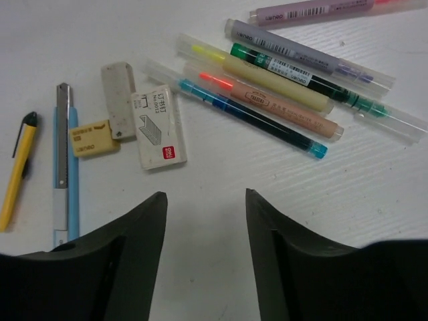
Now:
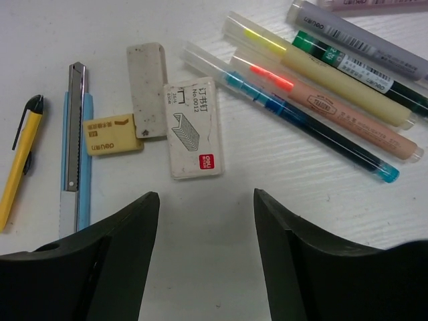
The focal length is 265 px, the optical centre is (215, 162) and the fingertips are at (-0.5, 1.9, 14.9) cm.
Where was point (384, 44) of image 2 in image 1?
[301, 47]
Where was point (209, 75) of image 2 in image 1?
[166, 83]
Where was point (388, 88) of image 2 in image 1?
[309, 81]
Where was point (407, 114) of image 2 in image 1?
[326, 101]
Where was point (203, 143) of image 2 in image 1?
[164, 138]
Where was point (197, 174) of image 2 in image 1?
[162, 163]
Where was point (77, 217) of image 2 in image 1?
[68, 211]
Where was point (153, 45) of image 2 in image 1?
[121, 64]
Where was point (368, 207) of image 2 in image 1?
[309, 182]
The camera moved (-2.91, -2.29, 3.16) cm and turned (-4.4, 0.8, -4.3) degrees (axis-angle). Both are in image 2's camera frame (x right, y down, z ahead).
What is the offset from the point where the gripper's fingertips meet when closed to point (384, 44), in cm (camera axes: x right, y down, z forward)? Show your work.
In image 1: (301, 47)
Lens distortion: small
With the camera's turn undone = (301, 47) rotated by (4.4, -0.8, 4.3) degrees = (309, 30)
Disparity in x = 309 − 384 = -75 px
Pixels from centre = 309 − 215 = 94 px
Depth = (focal length × move right − pixels from centre × move ahead) ÷ disparity = (265 × (-2.91) − 94 × 3.16) ÷ (-75) = (-771.15 − 297.04) ÷ (-75) = -1068.19 ÷ (-75) = 14.2 cm
Right of the camera ≈ 9.2 cm
Down from the camera ≈ -6.5 cm
Offset = (right, down, depth) − fingertips = (9.2, -6.5, 14.2) − (-0.5, 1.9, 14.9) = (9.7, -8.4, -0.7) cm
Is that point where the fingertips would close? no
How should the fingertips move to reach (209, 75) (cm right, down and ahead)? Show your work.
In image 1: (166, 83)
Lens distortion: small
With the camera's turn undone = (166, 83) rotated by (4.4, -0.8, 4.3) degrees = (168, 56)
Disparity in x = 168 − 209 = -41 px
Pixels from centre = 168 − 215 = -47 px
Depth = (focal length × move right − pixels from centre × move ahead) ÷ disparity = (265 × (-2.91) − (-47) × 3.16) ÷ (-41) = (-771.15 − (-148.52)) ÷ (-41) = -622.63 ÷ (-41) = 15.2 cm
Right of the camera = (x − centre x) × depth ÷ focal length = (209 − 215) × 15.2 ÷ 265 = -0.3 cm
Down from the camera = (y − centre y) × depth ÷ focal length = (75 − 162) × 15.2 ÷ 265 = -5.0 cm
Offset = (right, down, depth) − fingertips = (-0.3, -5.0, 15.2) − (-0.5, 1.9, 14.9) = (0.2, -6.9, 0.3) cm
Is that point where the fingertips would close? no
